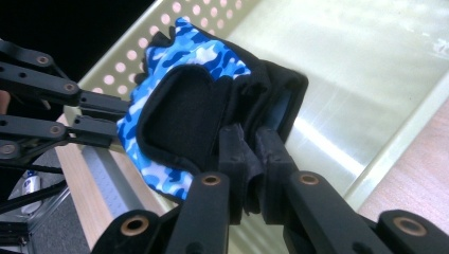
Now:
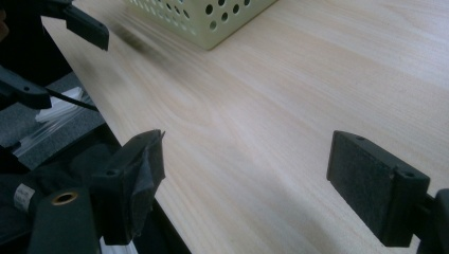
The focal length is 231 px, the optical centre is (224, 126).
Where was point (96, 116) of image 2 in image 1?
hidden
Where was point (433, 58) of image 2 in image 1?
out of view
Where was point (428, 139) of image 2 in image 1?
out of view
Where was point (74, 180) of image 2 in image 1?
out of view
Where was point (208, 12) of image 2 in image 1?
out of view
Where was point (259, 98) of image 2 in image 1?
out of view
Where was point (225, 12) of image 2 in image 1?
out of view
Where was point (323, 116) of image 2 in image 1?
out of view
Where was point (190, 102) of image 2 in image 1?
out of view
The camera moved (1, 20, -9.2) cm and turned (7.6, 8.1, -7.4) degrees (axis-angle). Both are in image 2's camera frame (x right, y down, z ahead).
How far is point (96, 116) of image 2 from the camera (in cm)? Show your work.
Match in image 1: hidden, so can't triangulate
Depth by eye: about 113.1 cm
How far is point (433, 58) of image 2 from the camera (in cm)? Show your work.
Match in image 1: out of view, so can't triangulate
Depth by eye: about 16.8 cm
